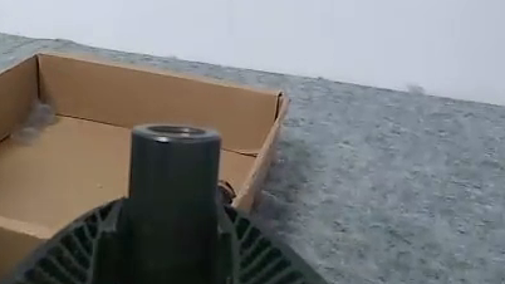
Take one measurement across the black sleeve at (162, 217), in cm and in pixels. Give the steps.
Actual span ≈ 1.8 cm
Edge pixels: (126, 217), (218, 219)
Span in pixels = √((218 - 126)² + (219 - 217)²) = 92 px
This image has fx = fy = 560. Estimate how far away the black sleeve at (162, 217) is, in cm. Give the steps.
Depth = focal length × actual span / span in pixels = 560 × 1.8 / 92 = 11.0 cm
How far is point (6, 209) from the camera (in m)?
0.26
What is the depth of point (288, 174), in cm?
30.4
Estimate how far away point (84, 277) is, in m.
0.10
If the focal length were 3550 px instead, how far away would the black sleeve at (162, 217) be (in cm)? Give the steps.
Depth = focal length × actual span / span in pixels = 3550 × 1.8 / 92 = 69.5 cm
